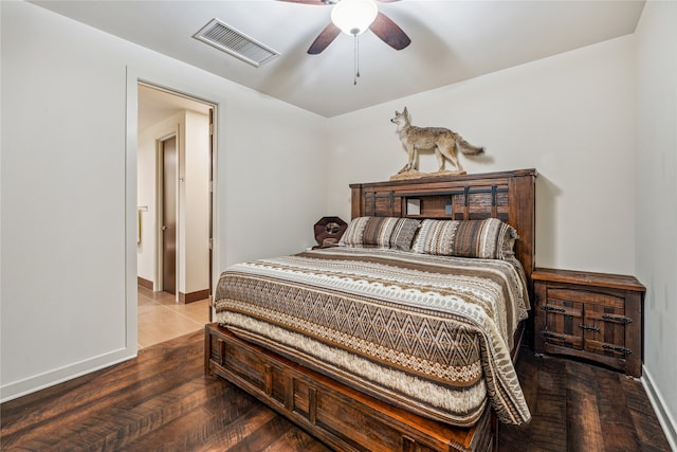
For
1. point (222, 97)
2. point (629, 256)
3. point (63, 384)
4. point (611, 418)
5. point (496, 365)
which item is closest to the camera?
point (496, 365)

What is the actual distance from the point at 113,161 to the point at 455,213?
303cm

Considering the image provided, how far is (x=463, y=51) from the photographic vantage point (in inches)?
102

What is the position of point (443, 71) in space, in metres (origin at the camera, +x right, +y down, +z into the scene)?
(1.03, -1.52, 2.94)

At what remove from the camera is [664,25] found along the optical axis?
1.66 m

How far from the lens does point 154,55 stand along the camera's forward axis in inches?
100.0

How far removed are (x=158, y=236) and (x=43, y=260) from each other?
2.51 metres

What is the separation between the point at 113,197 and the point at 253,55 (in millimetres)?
1636

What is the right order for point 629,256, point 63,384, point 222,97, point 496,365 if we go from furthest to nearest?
point 222,97, point 629,256, point 63,384, point 496,365

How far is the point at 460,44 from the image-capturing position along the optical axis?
2482 mm

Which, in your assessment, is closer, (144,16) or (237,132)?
(144,16)

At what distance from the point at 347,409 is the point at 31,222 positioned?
2.30m

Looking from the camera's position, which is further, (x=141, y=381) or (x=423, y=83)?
(x=423, y=83)

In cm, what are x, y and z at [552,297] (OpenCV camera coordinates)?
(171, 58, 239)

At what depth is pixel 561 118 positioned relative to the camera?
265 centimetres

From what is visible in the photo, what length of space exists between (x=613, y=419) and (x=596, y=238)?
145 cm

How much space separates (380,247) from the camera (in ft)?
9.61

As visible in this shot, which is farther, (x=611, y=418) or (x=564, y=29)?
(x=564, y=29)

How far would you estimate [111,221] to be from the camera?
2.30m

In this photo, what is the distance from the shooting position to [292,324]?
1606mm

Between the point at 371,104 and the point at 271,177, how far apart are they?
1586 mm

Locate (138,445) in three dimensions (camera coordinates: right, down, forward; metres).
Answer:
(-0.98, 1.07, 1.46)

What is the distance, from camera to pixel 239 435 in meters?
1.52
